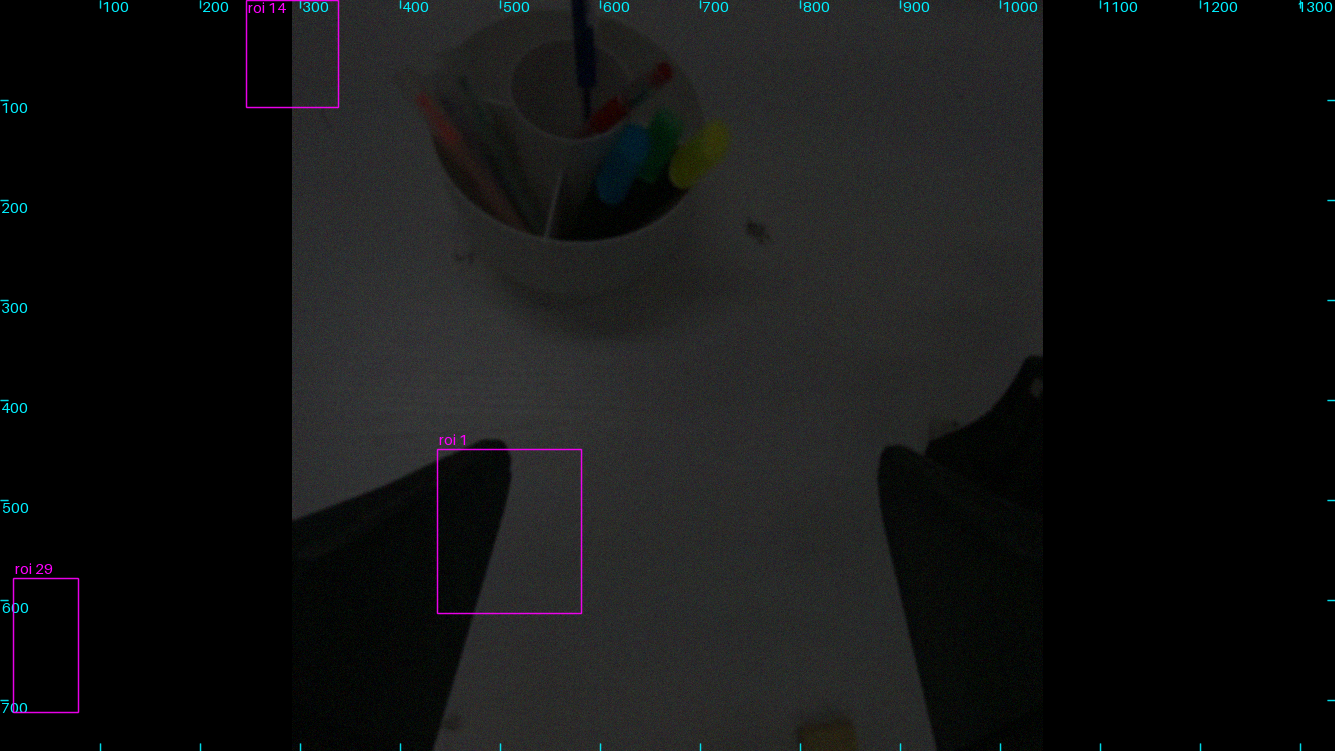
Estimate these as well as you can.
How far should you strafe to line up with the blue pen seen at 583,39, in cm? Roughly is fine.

Maybe 6 centimetres left.

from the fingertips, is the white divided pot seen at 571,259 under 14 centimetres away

no

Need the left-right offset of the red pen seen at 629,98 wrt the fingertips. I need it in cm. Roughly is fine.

From here, 4 centimetres left.

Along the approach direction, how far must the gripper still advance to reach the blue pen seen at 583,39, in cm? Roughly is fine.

About 24 centimetres, forward only.

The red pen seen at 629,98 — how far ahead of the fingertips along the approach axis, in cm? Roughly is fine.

21 centimetres.

